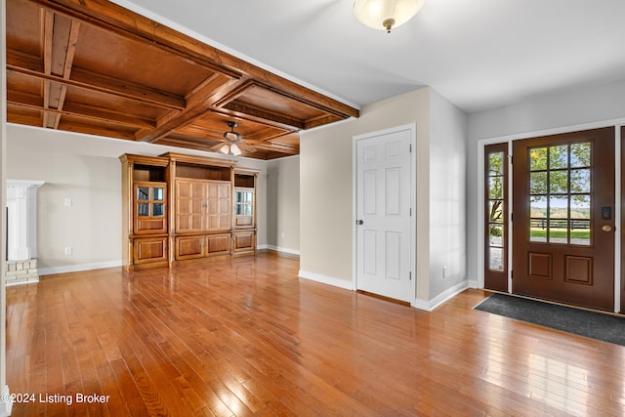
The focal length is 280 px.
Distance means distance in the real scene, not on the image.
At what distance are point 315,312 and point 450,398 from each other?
166cm

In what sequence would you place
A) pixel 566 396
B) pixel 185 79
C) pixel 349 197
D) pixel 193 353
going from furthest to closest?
pixel 349 197, pixel 185 79, pixel 193 353, pixel 566 396

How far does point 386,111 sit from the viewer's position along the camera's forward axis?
3.69 meters

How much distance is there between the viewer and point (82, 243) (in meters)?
5.17

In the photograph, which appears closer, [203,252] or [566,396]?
[566,396]

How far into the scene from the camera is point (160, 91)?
350 centimetres

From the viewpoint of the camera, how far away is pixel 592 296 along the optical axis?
331 centimetres

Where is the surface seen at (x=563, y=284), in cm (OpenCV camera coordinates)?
(308, 93, 348)

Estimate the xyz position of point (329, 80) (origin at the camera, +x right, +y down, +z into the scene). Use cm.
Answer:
(19, -143, 319)

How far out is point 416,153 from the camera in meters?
3.40

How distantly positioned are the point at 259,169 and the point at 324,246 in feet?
13.5

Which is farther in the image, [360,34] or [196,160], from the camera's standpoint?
[196,160]

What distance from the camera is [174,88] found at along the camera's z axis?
3.41 meters

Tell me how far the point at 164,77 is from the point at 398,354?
11.8 ft

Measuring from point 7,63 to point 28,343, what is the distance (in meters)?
2.51

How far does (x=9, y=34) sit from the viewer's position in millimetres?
2361

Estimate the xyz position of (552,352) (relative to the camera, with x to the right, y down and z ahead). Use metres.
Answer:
(1.98, 1.18, 2.34)

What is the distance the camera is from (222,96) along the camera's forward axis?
3.25m

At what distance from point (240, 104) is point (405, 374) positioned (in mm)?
3525

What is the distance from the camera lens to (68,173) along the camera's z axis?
199 inches

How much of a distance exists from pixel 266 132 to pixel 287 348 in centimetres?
396

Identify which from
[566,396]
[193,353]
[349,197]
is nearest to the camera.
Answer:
[566,396]

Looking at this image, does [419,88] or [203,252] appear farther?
[203,252]
